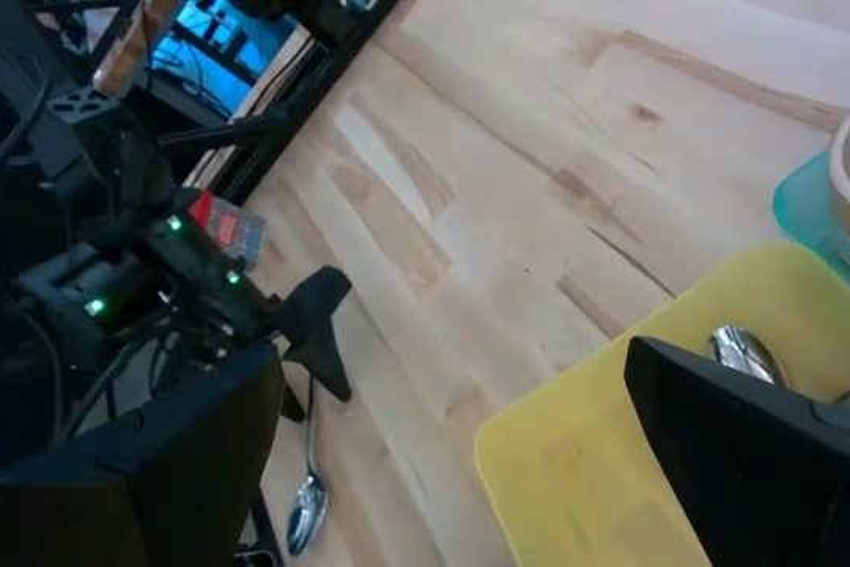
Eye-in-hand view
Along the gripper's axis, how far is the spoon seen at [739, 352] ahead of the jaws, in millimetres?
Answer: The gripper's remaining advance to be level with the spoon seen at [739, 352] is 126 mm.
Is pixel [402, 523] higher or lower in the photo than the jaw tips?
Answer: Pixel [402, 523] is lower in the photo.
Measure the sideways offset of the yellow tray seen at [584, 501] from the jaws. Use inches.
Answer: The horizontal offset in the image from the tool tip to the yellow tray seen at [584, 501] is 3.4 in to the right.
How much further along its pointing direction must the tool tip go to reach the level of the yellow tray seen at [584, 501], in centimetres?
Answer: For the fingertips to be even with the yellow tray seen at [584, 501], the arm must advance 13.7 cm.
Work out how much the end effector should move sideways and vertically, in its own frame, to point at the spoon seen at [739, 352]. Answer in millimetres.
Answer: To line the gripper up with the spoon seen at [739, 352] in its own frame, it should move 146 mm to the right and 65 mm down.
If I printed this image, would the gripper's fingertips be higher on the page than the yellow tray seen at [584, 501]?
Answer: Yes.
